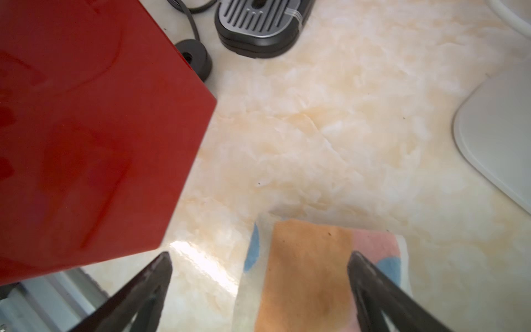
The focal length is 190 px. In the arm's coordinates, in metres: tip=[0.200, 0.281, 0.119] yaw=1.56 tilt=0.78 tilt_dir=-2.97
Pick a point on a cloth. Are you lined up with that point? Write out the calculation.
Cloth: at (294, 291)
Going straight down, the gripper lands at: (272, 249)
Offset right in the image ≈ 0.016 m
Offset up in the image ≈ -0.025 m
Image right, in the arm's axes = (cos(yaw), sin(yaw)) = (cos(1.56), sin(1.56)) = (0.011, 1.000)
Image up, in the arm's axes = (-sin(yaw), cos(yaw)) = (-1.000, 0.011)
Move = offset right · image right + offset up · image up = 0.016 · (0.011, 1.000) + (-0.025) · (-1.000, 0.011) = (0.025, 0.016) m
Target = tip + move = (0.200, 0.281) + (0.025, 0.016) = (0.225, 0.297) m
Distance to move = √(0.025² + 0.016²) = 0.030 m
Lined up (within 0.02 m)? 0.030 ≥ 0.02, so no
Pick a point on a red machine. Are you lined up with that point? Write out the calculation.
Red machine: at (107, 105)
Going straight down, the gripper lands at: (272, 249)
Offset right in the image ≈ -0.100 m
Offset up in the image ≈ 0.087 m
Image right, in the arm's axes = (cos(yaw), sin(yaw)) = (cos(1.56), sin(1.56)) = (0.011, 1.000)
Image up, in the arm's axes = (-sin(yaw), cos(yaw)) = (-1.000, 0.011)
Move = offset right · image right + offset up · image up = -0.100 · (0.011, 1.000) + 0.087 · (-1.000, 0.011) = (-0.088, -0.099) m
Target = tip + move = (0.200, 0.281) + (-0.088, -0.099) = (0.112, 0.182) m
Distance to move = √((-0.088)² + (-0.099)²) = 0.132 m
Lined up (within 0.02 m)? 0.132 ≥ 0.02, so no
